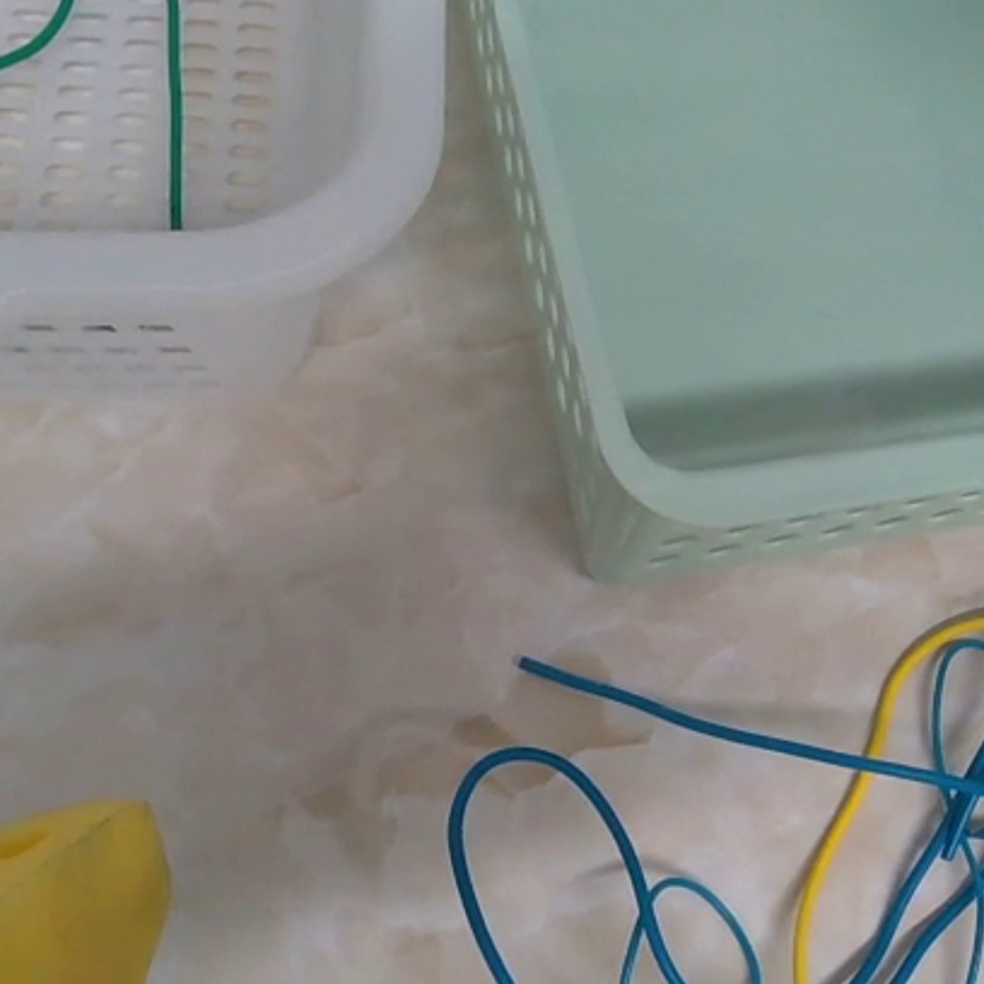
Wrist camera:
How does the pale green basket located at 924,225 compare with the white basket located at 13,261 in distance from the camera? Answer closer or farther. Farther
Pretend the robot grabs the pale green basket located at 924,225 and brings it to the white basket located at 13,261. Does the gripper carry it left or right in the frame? Left
